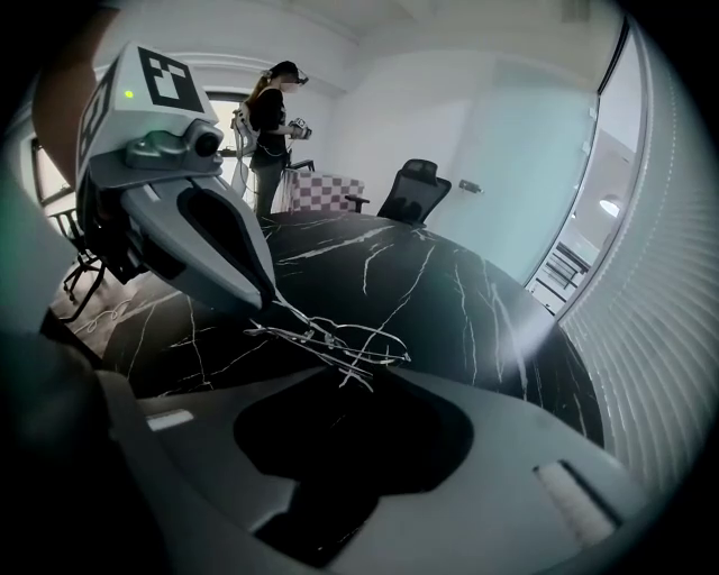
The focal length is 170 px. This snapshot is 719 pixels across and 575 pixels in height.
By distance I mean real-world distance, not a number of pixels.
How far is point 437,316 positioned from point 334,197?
1.45m

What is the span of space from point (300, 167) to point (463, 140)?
154.0 centimetres

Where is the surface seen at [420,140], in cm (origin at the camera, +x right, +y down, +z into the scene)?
(65.1, -149.8, 139.3)

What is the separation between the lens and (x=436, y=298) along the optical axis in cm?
24.1

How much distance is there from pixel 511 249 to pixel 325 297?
1.72 meters

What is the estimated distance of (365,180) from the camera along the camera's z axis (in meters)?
2.00

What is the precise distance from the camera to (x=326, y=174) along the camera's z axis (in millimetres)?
1227

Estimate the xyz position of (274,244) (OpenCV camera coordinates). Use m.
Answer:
(-0.146, -0.070, 0.274)

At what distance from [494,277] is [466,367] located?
0.35m

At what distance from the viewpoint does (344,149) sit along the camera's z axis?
2.09m

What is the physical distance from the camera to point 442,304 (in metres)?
0.23

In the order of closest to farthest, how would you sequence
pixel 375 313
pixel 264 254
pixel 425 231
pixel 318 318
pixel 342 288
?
pixel 264 254 < pixel 318 318 < pixel 375 313 < pixel 342 288 < pixel 425 231

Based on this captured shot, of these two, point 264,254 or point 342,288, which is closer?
point 264,254

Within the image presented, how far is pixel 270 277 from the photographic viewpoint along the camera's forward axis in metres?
0.11

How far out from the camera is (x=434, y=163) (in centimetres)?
113.7

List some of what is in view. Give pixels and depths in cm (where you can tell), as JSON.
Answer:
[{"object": "black office chair", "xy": [409, 186], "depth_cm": 138.0}, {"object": "black marble table", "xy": [449, 293], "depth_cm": 26.0}, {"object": "person", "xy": [270, 124]}]

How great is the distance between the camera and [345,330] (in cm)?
16.2

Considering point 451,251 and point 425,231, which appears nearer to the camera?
point 451,251
